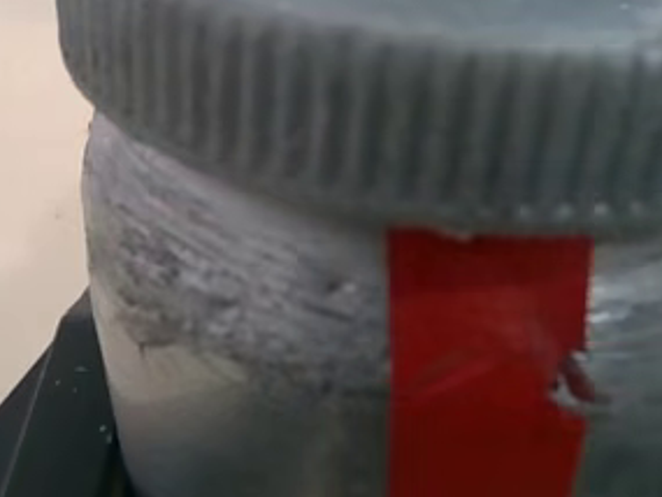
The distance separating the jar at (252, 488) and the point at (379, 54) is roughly three centimetres.
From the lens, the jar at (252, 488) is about six centimetres away.
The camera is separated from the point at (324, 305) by five centimetres.
